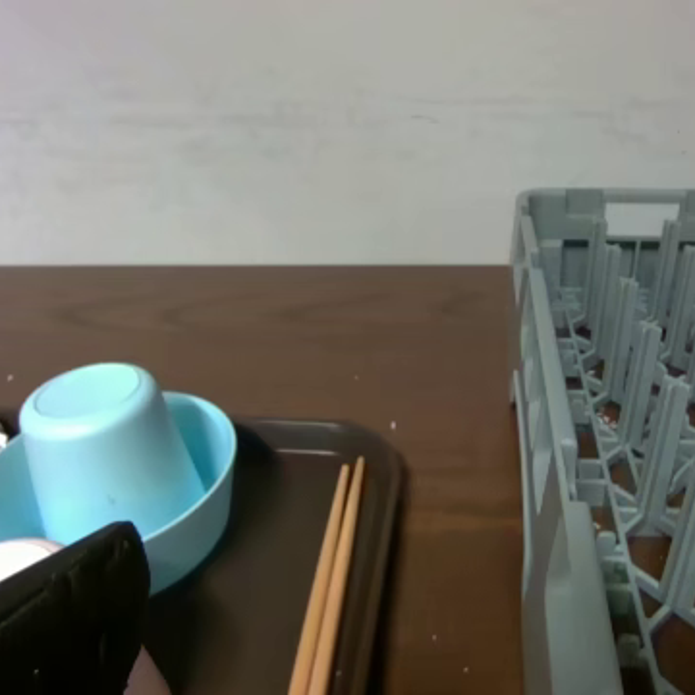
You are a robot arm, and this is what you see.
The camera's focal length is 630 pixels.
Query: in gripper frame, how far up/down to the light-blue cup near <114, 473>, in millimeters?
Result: down: 90 millimeters
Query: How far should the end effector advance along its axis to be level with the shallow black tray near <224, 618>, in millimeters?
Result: 129 millimeters
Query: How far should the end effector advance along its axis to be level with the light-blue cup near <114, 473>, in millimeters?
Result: 146 millimeters
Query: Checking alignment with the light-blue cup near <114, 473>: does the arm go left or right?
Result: left
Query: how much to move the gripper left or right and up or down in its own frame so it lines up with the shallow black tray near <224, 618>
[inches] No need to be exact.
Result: left: 4 inches, down: 6 inches
